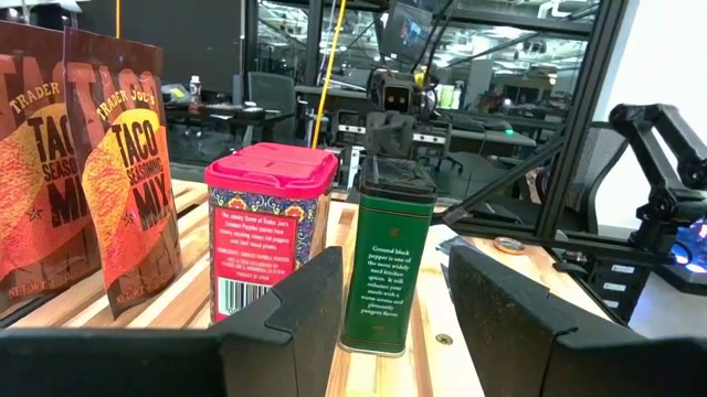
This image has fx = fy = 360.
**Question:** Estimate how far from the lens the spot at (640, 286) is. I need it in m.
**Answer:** 0.760 metres

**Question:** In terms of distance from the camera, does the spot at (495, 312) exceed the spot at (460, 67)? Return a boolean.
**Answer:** false

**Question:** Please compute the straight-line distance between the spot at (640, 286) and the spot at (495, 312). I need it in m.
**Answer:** 0.910 metres

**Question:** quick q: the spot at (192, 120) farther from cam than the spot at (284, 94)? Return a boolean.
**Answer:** false

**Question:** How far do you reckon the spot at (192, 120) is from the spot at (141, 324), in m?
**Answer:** 2.257 metres

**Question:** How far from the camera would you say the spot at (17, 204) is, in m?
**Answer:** 0.163 metres

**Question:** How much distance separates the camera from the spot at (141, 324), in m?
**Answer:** 0.175 metres

